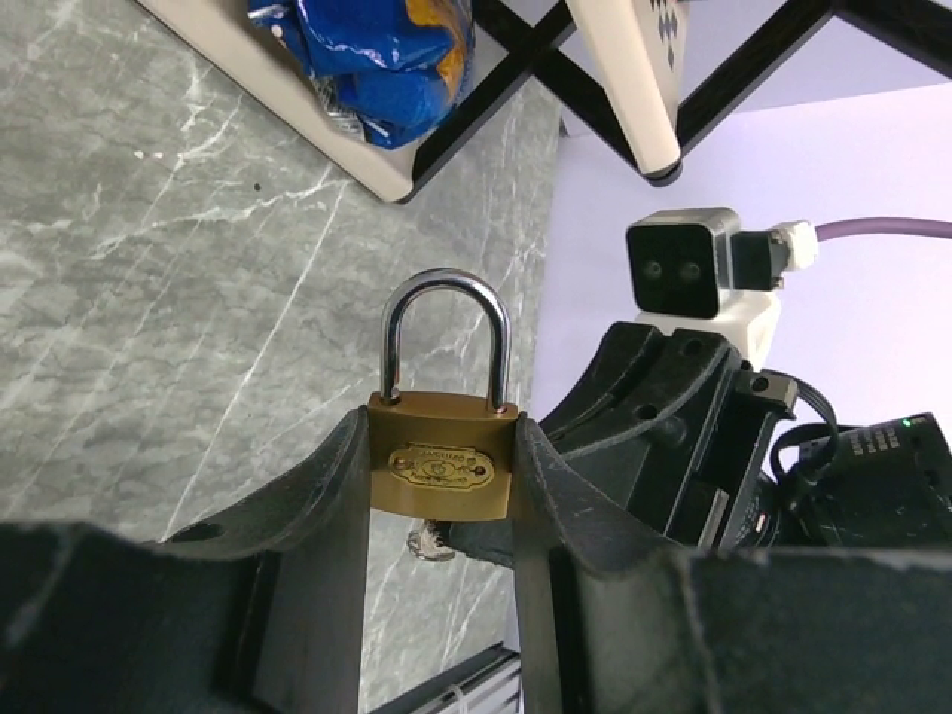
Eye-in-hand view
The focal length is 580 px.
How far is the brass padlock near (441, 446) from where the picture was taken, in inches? Estimated at 5.6 inches.
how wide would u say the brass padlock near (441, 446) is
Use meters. Around 0.033 meters, I'd say.
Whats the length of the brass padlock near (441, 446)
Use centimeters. Approximately 6.2 centimeters.
